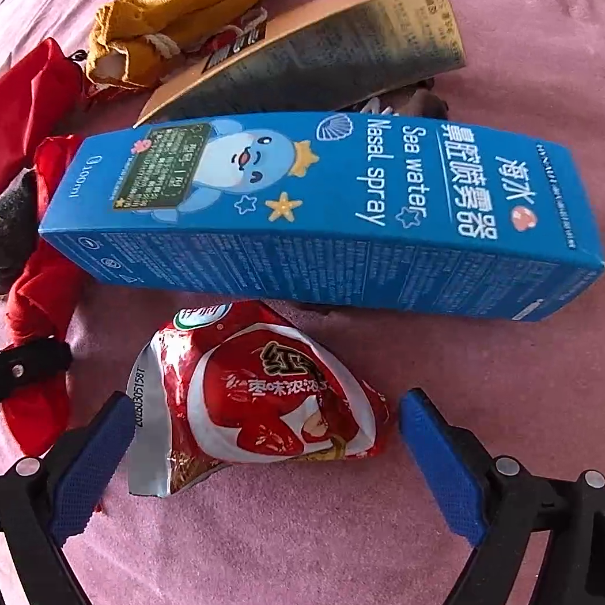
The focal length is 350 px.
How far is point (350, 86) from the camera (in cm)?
10.7
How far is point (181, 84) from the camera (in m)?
0.114
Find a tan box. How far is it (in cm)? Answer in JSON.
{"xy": [378, 35], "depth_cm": 8.8}
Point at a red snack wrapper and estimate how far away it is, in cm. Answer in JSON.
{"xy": [228, 384], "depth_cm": 10.6}
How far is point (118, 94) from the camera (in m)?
0.176
